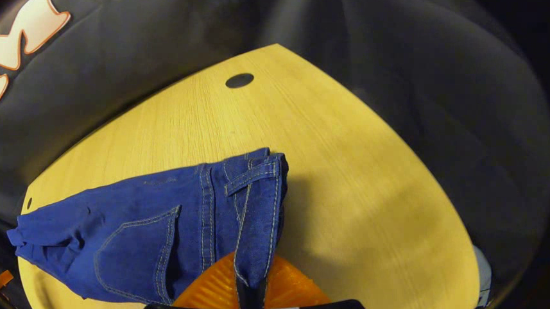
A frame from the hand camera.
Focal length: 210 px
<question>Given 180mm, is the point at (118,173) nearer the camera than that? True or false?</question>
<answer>False.</answer>
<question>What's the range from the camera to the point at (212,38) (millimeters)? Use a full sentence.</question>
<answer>The camera depth at the point at (212,38) is 392mm.</answer>
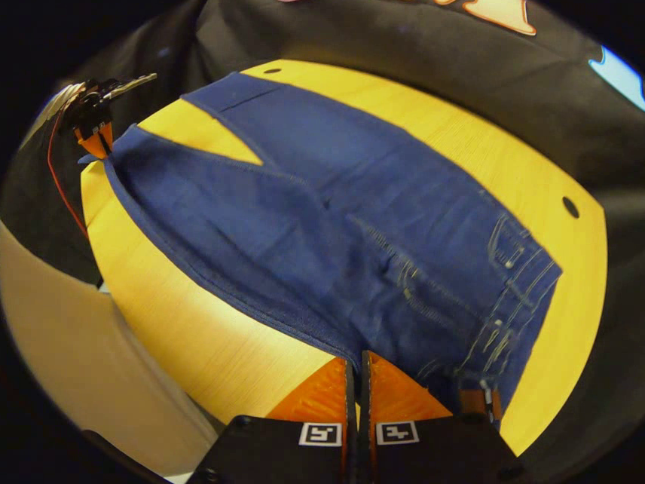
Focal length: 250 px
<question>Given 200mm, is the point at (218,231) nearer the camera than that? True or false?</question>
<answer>False.</answer>
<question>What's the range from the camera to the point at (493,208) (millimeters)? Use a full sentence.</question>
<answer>The camera depth at the point at (493,208) is 275mm.</answer>
